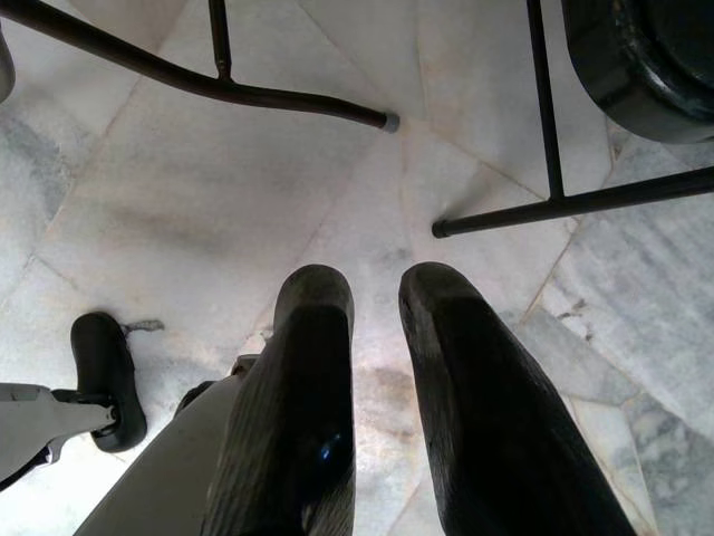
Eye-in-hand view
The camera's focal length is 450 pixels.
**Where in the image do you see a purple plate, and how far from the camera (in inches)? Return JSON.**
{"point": null, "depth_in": null}

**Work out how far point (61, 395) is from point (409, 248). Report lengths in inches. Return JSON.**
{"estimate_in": 18.4}

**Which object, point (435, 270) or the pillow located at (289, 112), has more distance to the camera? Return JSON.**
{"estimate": null}

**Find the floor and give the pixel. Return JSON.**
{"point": [189, 201]}

